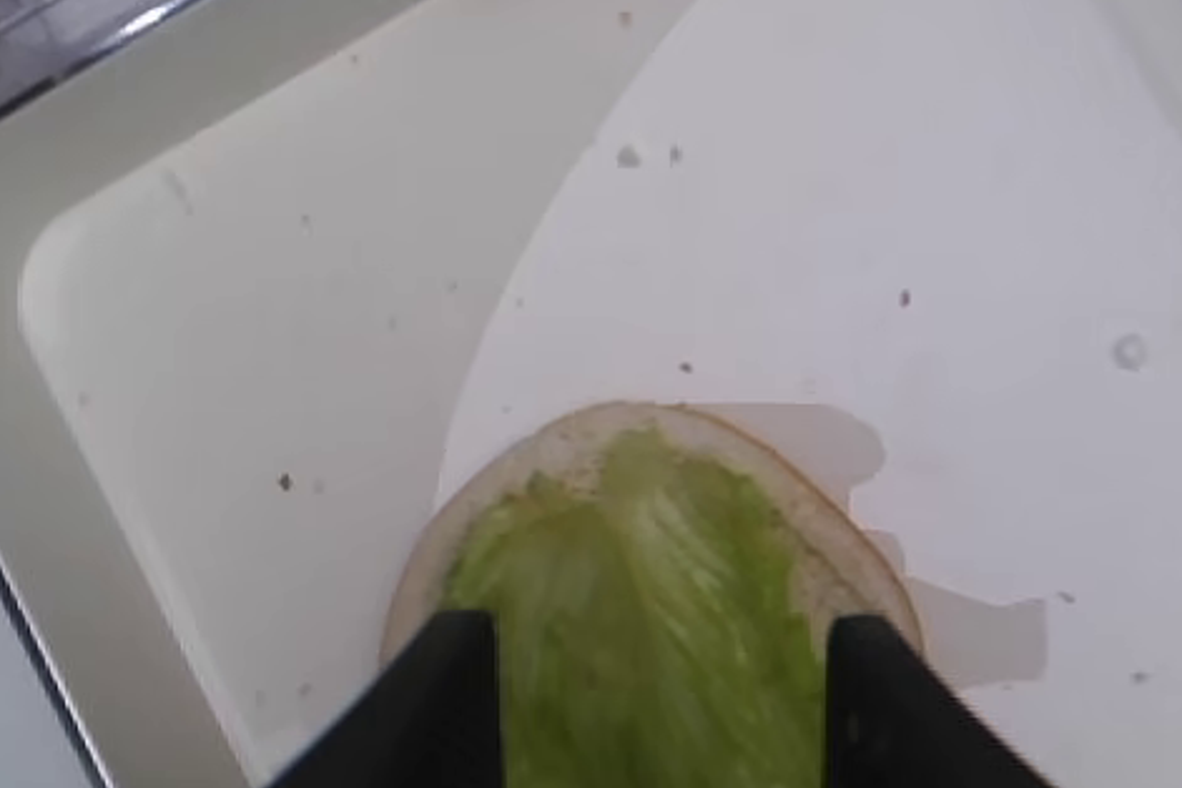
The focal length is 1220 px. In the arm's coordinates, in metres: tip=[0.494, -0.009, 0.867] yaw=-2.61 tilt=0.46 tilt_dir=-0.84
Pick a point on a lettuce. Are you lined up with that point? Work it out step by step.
Lettuce: pixel (653, 741)
Spot straight below the gripper: (699, 566)
Error right in the image ≈ -0.007 m
Error up in the image ≈ -0.025 m
Image right, in the arm's axes = (cos(yaw), sin(yaw)) = (cos(-2.61), sin(-2.61)) = (-0.862, -0.507)
Image up, in the arm's axes = (-sin(yaw), cos(yaw)) = (0.507, -0.862)
Move = error right × image right + error up × image up = -0.007 × (-0.862, -0.507) + (-0.025) × (0.507, -0.862) = (-0.007, 0.025) m
New position = tip + move = (0.494, -0.009) + (-0.007, 0.025) = (0.487, 0.016) m
Length of the move = √((-0.007)² + 0.025²) = 0.026 m
Lined up (within 0.02 m)? 0.026 ≥ 0.02, so no
